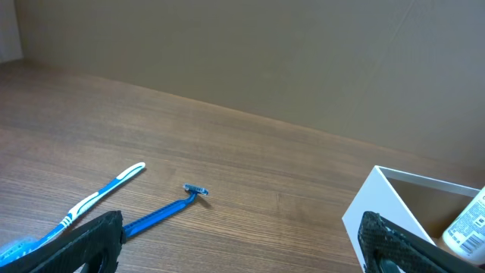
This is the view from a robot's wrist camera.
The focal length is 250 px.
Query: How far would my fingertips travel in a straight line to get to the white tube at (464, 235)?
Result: roughly 378 mm
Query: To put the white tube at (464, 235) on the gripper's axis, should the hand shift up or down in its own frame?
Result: down
